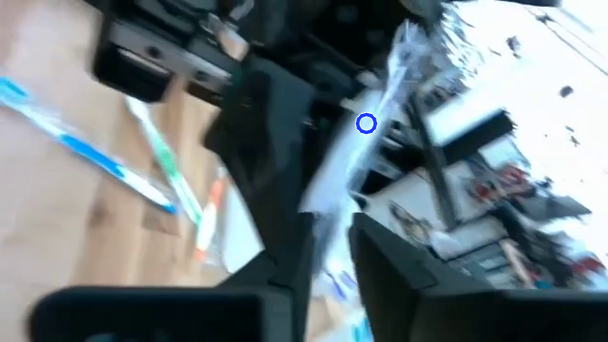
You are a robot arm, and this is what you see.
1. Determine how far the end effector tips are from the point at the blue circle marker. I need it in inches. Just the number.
1.6
